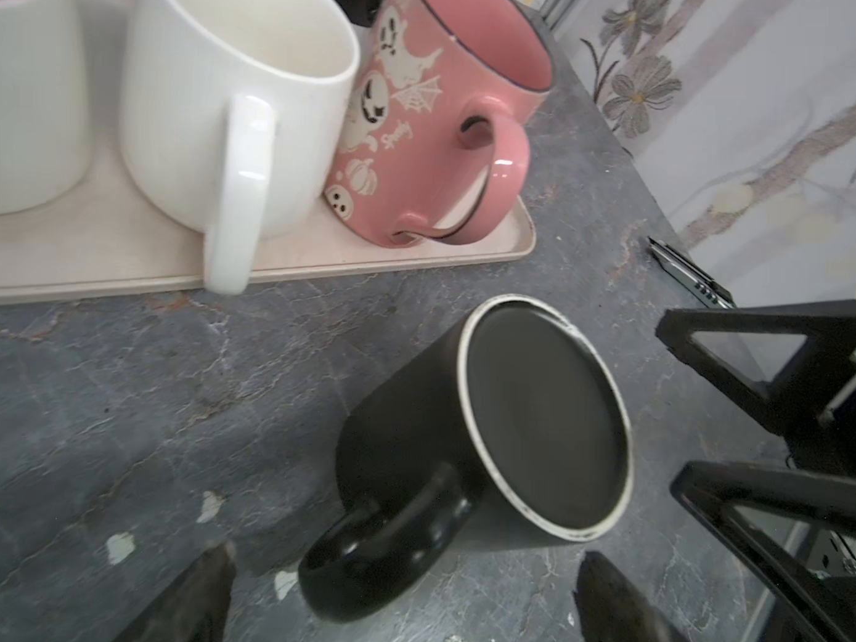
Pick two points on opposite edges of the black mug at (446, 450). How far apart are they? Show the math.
Actual span ≈ 12.1 cm
Edges: (338, 487), (618, 393)
Span in the image = √((618 - 338)² + (487 - 393)²) = 295 px
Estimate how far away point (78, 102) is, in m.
0.155
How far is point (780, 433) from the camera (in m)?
0.206
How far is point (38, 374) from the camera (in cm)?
15.0
